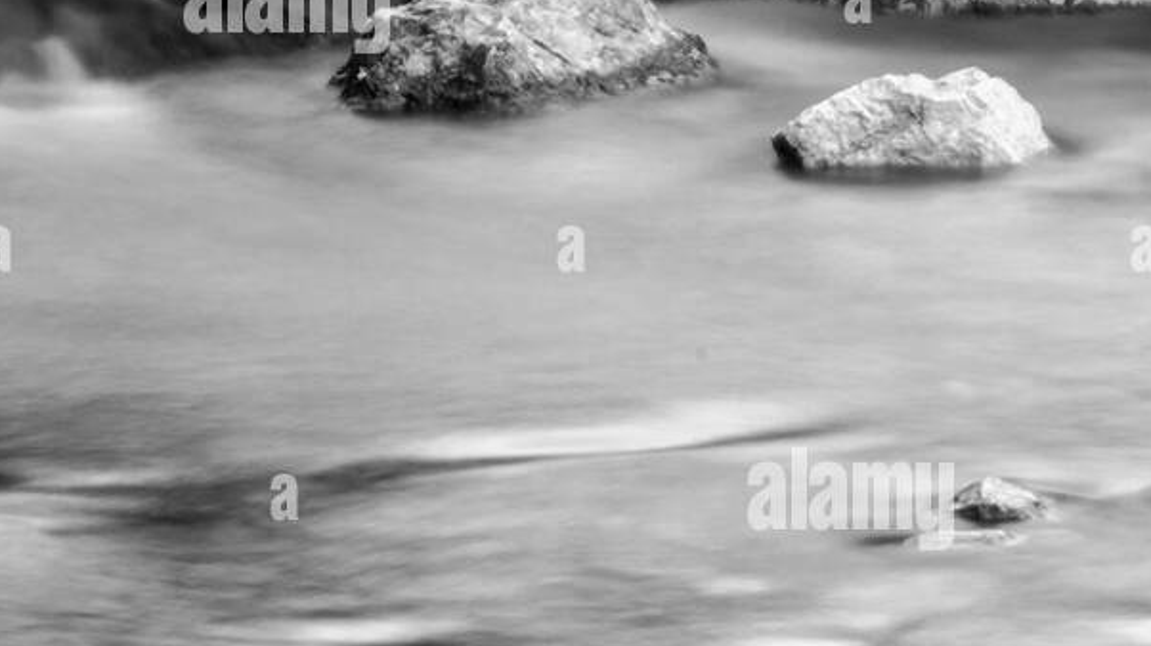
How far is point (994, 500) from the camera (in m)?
6.08
